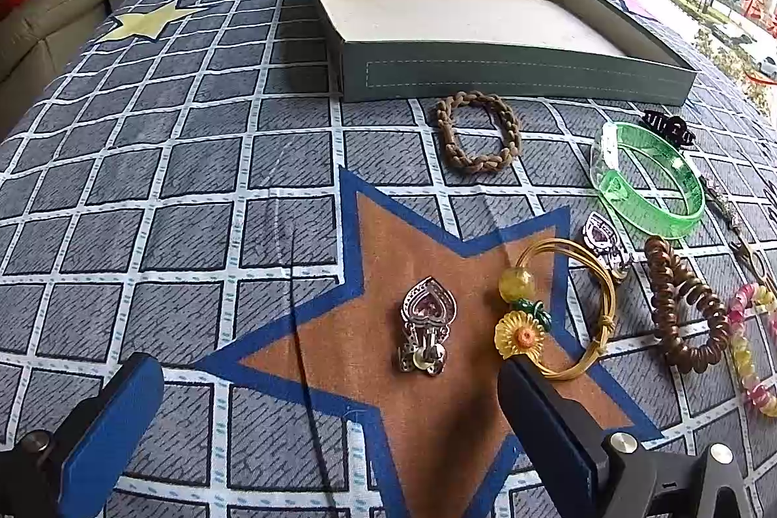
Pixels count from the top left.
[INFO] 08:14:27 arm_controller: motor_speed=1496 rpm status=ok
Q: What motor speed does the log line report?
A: The log line reports a motor speed of 1496 rpm.
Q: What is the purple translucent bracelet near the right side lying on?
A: It's green, not purple, and lies on the patterned cloth.
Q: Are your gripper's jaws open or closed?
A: The jaws are open, with a wide gap between them.
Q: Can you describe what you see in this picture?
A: Assorted hair ties, bracelets and small jeweled pieces are spread on a checked cloth with star shapes, in front of a shallow box and between two gripper fingers.
Q: I'm curious how wide the heart brooch near (x=424, y=328) is. (Unit: inches)
A: 0.6 inches.
